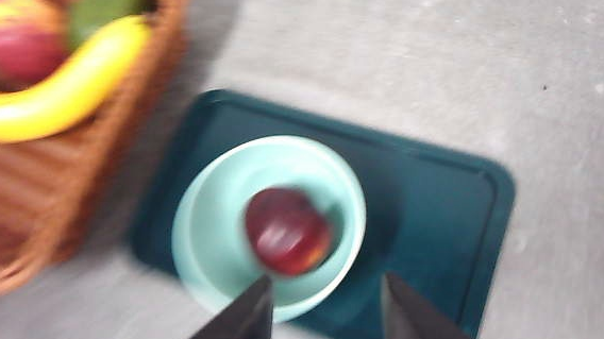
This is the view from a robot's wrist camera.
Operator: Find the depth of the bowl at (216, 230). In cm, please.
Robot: 33.3 cm
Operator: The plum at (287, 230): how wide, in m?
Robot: 0.060 m
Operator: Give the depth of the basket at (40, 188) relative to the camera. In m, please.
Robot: 0.404 m
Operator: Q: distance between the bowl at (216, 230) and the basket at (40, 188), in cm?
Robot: 18.0 cm
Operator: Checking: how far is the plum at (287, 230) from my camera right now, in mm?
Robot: 298 mm
